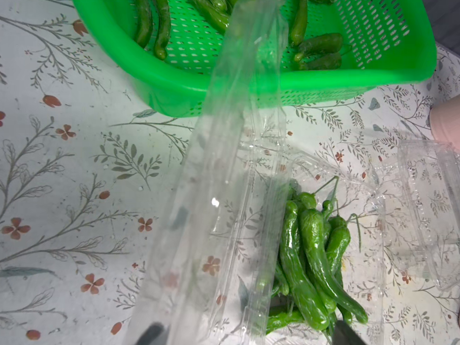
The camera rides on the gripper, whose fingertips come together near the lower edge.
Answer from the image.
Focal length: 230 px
left or right of the gripper, the green basket located at x=381, y=20?
right
Which one, up or down in the camera frame, makes the tool point straight at the green basket located at x=381, y=20?
up
